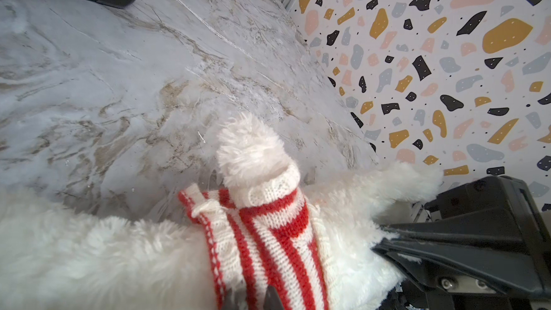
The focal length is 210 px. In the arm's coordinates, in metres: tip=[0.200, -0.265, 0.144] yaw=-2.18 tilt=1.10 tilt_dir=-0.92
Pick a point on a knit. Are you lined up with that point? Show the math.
Knit: at (264, 236)
Where the gripper would land if lowered vertically: (249, 303)
Gap right in the picture ~ 0.002 m
Gap up in the picture ~ 0.026 m
Picture right, in the arm's axes = (cos(yaw), sin(yaw)) = (cos(-2.18), sin(-2.18)) = (-0.572, -0.820)
Picture up, in the arm's axes = (-sin(yaw), cos(yaw)) = (0.820, -0.572)
Move = gap right * picture right + gap up * picture up = 0.002 * (-0.572, -0.820) + 0.026 * (0.820, -0.572) = (0.020, -0.017) m
Target = tip + move = (0.200, -0.265) + (0.020, -0.017) = (0.220, -0.282) m
Distance to move = sqrt(0.020**2 + (-0.017)**2) = 0.026 m
Lined up (within 0.02 m)? 0.026 >= 0.02, so no
